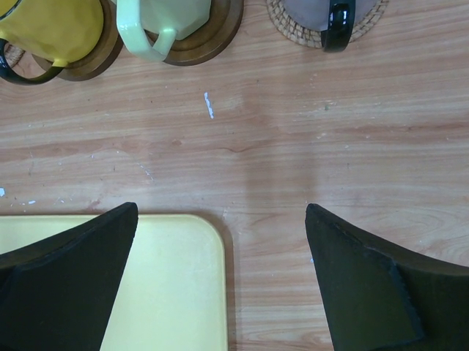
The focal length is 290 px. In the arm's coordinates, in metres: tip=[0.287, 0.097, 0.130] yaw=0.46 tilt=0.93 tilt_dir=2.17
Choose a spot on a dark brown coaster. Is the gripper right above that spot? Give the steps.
Dark brown coaster: at (89, 67)
Going straight down, the gripper lands at: (247, 200)
Error right in the picture ≈ -0.158 m
Error up in the picture ≈ 0.132 m
Picture right, in the arm's axes = (cos(yaw), sin(yaw)) = (cos(0.46), sin(0.46)) = (0.896, 0.444)
Picture up, in the arm's axes = (-sin(yaw), cos(yaw)) = (-0.444, 0.896)
Move = error right × picture right + error up × picture up = -0.158 × (0.896, 0.444) + 0.132 × (-0.444, 0.896) = (-0.200, 0.048) m
New position = tip + move = (0.287, 0.097) + (-0.200, 0.048) = (0.087, 0.145) m
Distance to move = √((-0.200)² + 0.048²) = 0.206 m
Lined up (within 0.02 m)? 0.206 ≥ 0.02, so no
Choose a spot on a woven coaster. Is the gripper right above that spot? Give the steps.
Woven coaster: at (305, 36)
Going straight down, the gripper lands at: (247, 200)
Error right in the picture ≈ 0.052 m
Error up in the picture ≈ 0.145 m
Picture right, in the arm's axes = (cos(yaw), sin(yaw)) = (cos(0.46), sin(0.46)) = (0.896, 0.444)
Picture up, in the arm's axes = (-sin(yaw), cos(yaw)) = (-0.444, 0.896)
Move = error right × picture right + error up × picture up = 0.052 × (0.896, 0.444) + 0.145 × (-0.444, 0.896) = (-0.018, 0.153) m
New position = tip + move = (0.287, 0.097) + (-0.018, 0.153) = (0.269, 0.250) m
Distance to move = √((-0.018)² + 0.153²) = 0.154 m
Lined up (within 0.02 m)? 0.154 ≥ 0.02, so no
